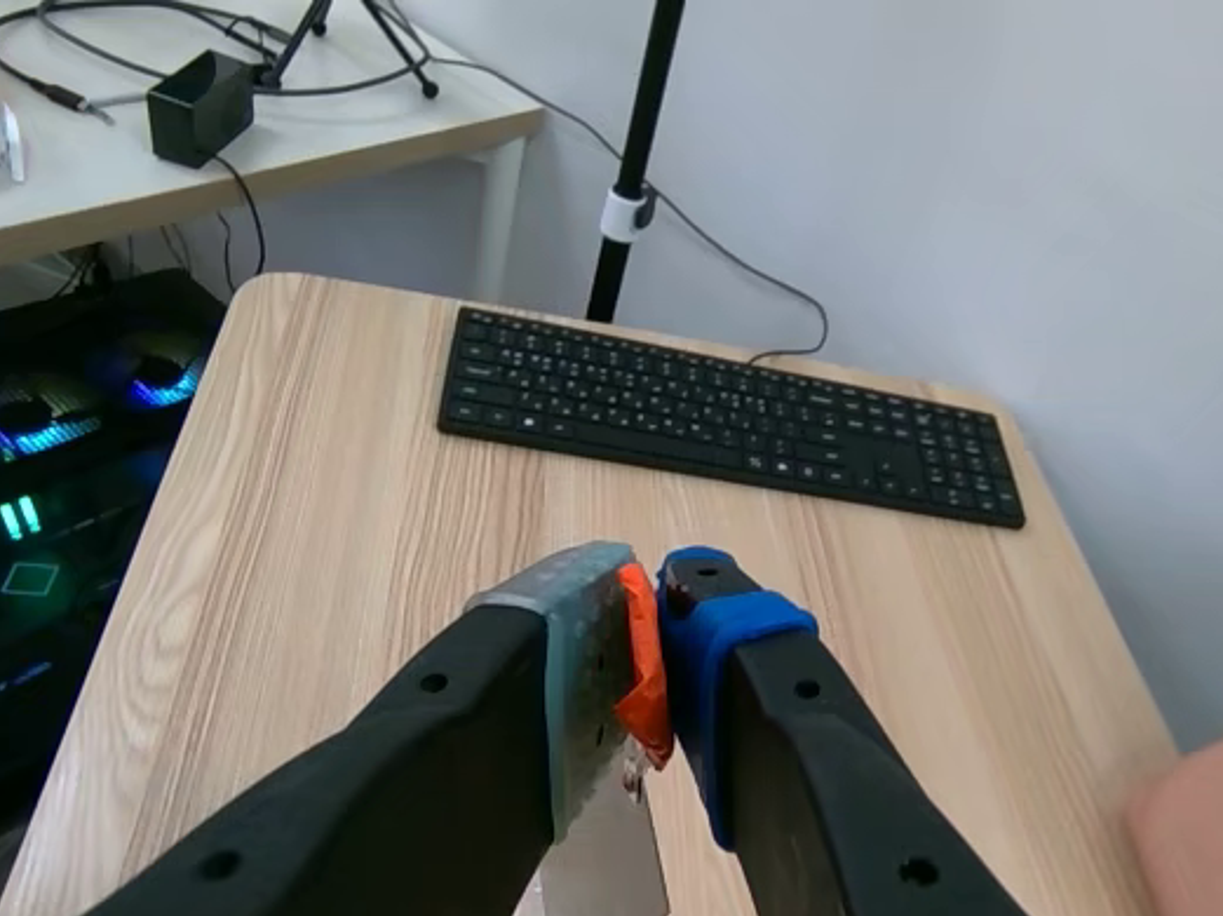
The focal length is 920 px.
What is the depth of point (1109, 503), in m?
0.77
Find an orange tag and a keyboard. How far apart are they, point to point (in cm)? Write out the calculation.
Orange tag: pixel (642, 710), depth ≈ 11.7 cm
Keyboard: pixel (538, 386), depth ≈ 60.0 cm
Gap across the image ≈ 17.8 cm
Depth gap = 60.0 − 11.7 = 48.3 cm
Straight-line distance = √(gap across the image² + depth gap²) = √(17.8² + 48.3²) = 51.5 cm
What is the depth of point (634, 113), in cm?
61.8
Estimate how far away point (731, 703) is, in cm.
10.1
